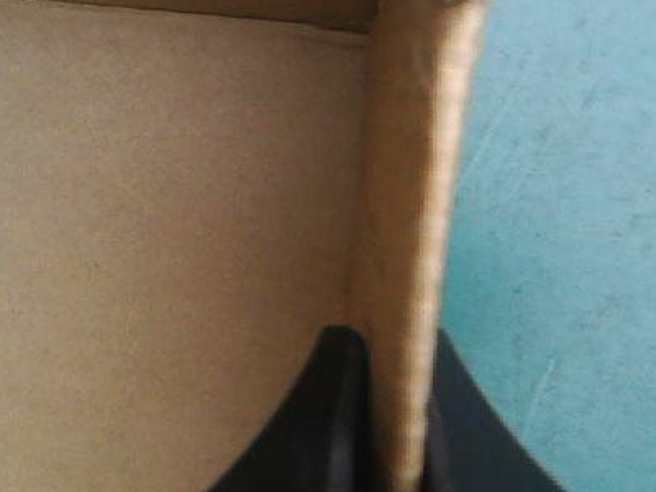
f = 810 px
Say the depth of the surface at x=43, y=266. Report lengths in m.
about 0.157 m

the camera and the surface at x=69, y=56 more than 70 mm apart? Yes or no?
yes

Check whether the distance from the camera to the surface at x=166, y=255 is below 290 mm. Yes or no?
yes

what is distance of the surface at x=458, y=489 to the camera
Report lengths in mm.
about 80 mm

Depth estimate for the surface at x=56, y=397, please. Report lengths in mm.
about 162 mm

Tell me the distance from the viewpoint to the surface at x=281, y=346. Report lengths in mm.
about 159 mm

